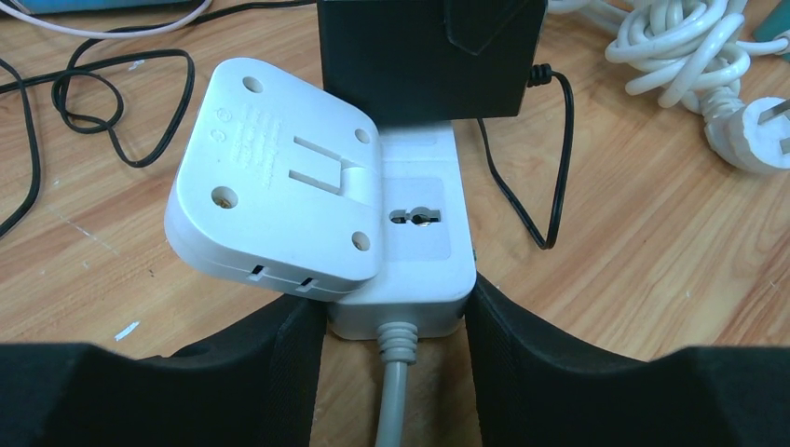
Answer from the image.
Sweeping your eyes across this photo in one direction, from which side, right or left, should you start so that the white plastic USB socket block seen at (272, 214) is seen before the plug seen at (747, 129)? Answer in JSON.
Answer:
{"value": "left"}
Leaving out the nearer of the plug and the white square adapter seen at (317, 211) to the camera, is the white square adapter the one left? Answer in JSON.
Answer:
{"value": "no"}
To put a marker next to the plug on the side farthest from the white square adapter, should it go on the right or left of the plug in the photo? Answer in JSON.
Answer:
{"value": "right"}
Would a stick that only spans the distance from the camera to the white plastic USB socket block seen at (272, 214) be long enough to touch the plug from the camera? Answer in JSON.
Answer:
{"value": "no"}
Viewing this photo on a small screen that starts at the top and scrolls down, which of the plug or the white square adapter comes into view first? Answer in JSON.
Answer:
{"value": "the plug"}
